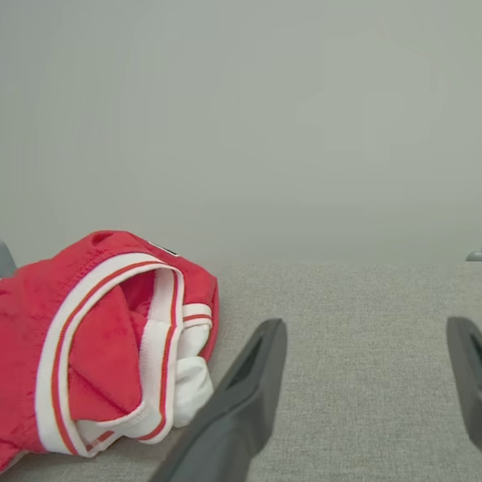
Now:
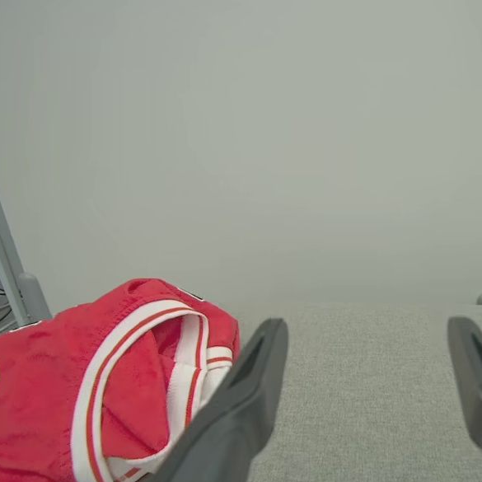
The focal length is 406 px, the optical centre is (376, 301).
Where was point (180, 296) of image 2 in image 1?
[151, 249]
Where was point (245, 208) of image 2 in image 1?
[223, 165]
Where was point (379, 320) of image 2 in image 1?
[367, 276]
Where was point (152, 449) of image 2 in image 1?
[124, 410]
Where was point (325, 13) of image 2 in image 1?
out of view
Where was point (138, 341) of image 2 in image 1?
[105, 297]
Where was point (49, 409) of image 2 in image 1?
[9, 371]
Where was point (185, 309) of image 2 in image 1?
[157, 263]
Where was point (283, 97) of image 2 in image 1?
[259, 41]
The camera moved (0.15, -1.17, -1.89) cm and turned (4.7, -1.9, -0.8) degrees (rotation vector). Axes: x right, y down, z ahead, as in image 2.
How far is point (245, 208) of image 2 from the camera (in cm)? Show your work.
Same point in image 1: (223, 165)
Lens distortion: small
Corrected for the turn = (223, 165) rotated by (-4.7, 1.9, 0.8) degrees = (243, 201)
Disparity in y = 201 − 208 = -7 px, too small to triangulate
Depth ≈ 75.3 cm
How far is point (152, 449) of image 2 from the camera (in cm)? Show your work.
Same point in image 1: (124, 410)
Lens distortion: small
Corrected for the turn = (124, 410) rotated by (-4.7, 1.9, 0.8) degrees = (135, 440)
Disparity in x = 135 − 152 = -17 px
Pixels from centre = 135 − 376 = -241 px
Depth = (focal length × move right − pixels from centre × move ahead) ÷ disparity = (406 × 0.15 − (-241) × (-1.89)) ÷ (-17) = (60.9 − 455.49) ÷ (-17) = -394.59 ÷ (-17) = 23.2 cm
